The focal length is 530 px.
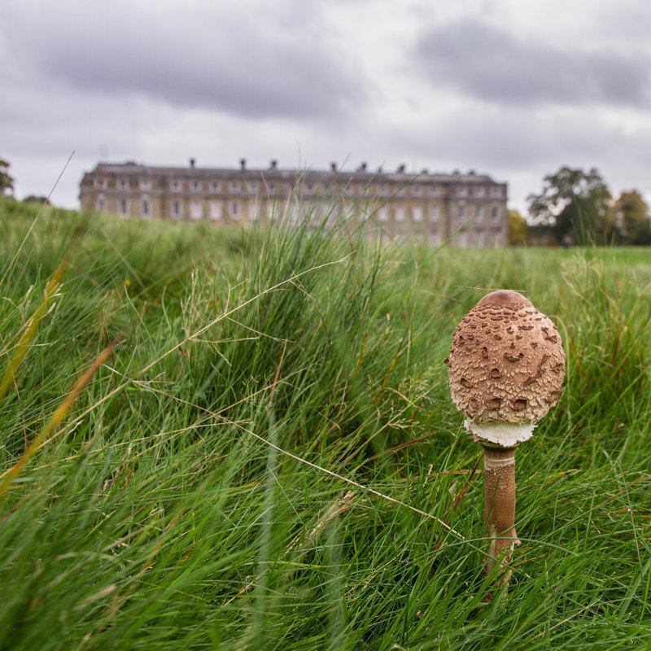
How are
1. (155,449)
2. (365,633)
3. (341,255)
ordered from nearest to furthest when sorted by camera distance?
(365,633) → (155,449) → (341,255)

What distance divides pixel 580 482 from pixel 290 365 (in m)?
0.94

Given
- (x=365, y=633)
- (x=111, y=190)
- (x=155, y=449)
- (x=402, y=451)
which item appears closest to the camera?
(x=365, y=633)

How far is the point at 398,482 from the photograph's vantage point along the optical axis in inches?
59.2

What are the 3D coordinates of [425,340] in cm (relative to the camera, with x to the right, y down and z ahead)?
(43, 6, 223)

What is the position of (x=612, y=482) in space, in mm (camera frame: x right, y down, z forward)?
(841, 459, 1549)

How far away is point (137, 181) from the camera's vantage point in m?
55.9

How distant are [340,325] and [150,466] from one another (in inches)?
32.9

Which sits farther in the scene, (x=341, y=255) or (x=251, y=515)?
(x=341, y=255)

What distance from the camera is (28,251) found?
245 centimetres

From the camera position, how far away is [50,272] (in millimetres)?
2549

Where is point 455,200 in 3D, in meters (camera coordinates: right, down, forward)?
(14.95, -14.38, 60.81)

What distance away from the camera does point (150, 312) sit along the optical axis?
2.75 metres

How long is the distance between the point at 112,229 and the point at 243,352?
2.84 meters

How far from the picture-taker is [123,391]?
168cm

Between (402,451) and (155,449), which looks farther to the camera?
(402,451)

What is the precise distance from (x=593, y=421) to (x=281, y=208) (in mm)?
1526

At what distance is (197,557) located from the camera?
937 mm

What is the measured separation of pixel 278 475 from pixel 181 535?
1.15 feet

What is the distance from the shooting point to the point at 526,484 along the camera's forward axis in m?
1.50

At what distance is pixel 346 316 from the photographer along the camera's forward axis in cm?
194

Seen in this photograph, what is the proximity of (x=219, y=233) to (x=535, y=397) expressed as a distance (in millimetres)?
5536

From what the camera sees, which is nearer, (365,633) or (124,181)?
(365,633)
